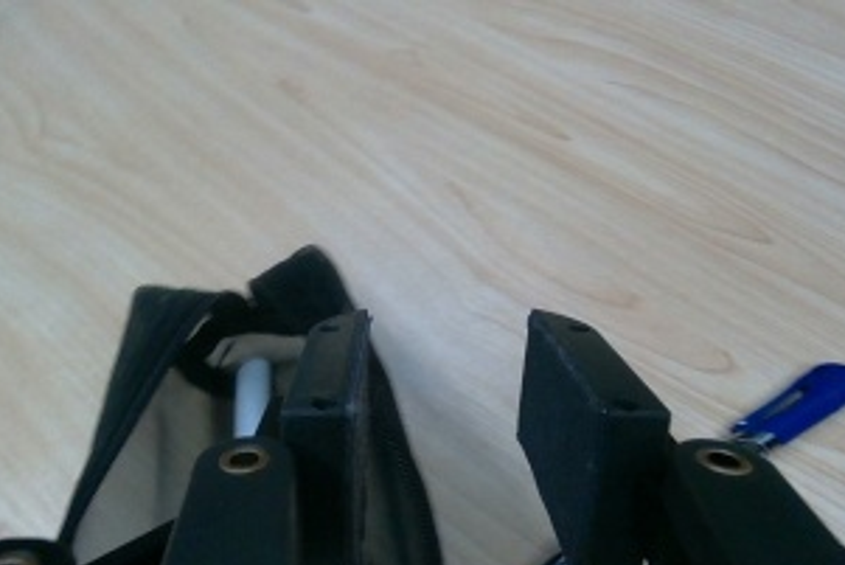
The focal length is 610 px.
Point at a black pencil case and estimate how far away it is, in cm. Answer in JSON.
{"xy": [214, 465], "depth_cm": 7.0}
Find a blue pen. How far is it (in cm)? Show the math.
Location: (807, 397)
Endpoints: (794, 383), (819, 420)
Apparent size = sqrt((819 - 794)**2 + (420 - 383)**2) = 45 px
Physical size ~ 1.4 cm
Distance = focal length * physical size / apparent size = 610 * 1.4 / 45 = 19.0 cm
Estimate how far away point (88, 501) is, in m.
0.139
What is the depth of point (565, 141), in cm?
28.8
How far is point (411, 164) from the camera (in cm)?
28.8
